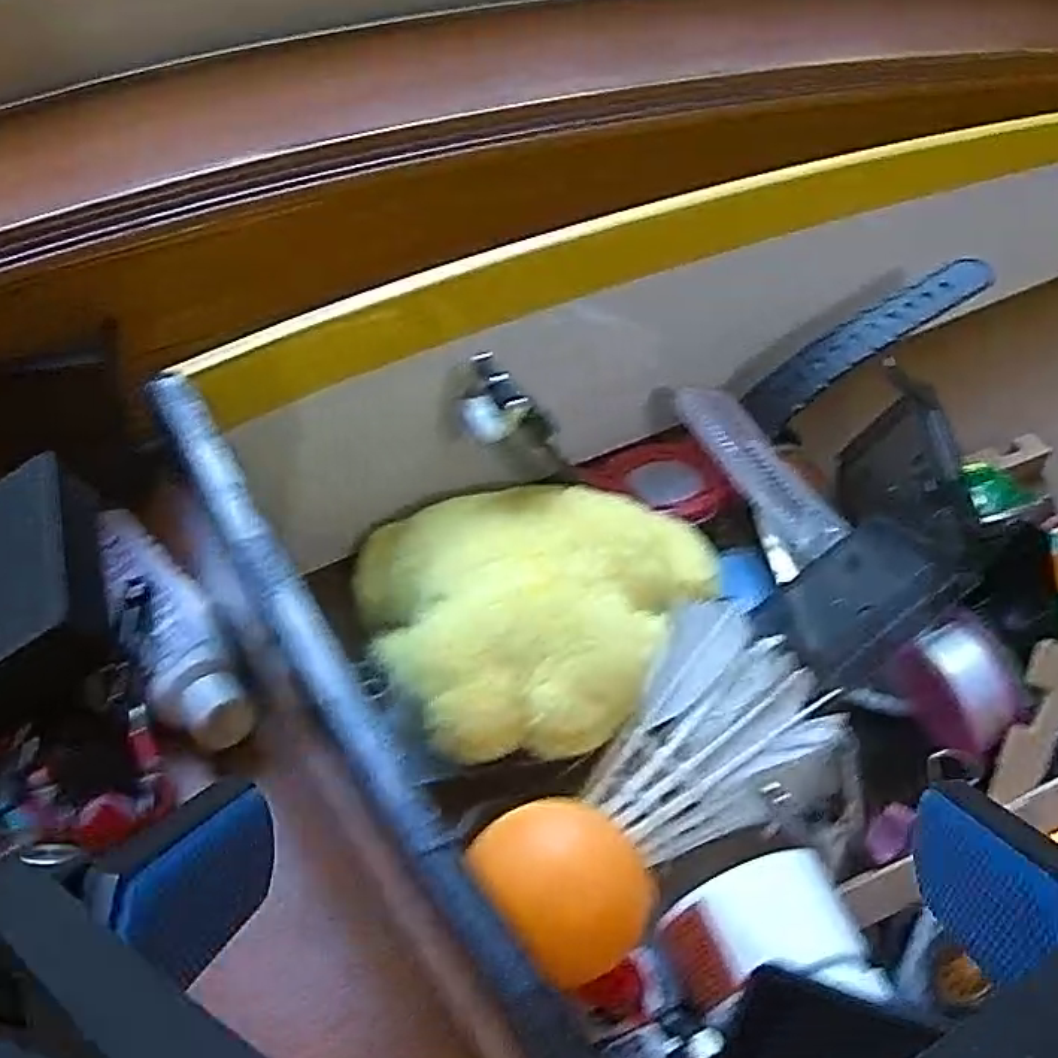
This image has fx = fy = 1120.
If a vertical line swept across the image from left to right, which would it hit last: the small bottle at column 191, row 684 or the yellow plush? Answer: The yellow plush
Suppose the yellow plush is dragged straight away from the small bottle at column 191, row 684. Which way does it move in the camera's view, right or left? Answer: Right
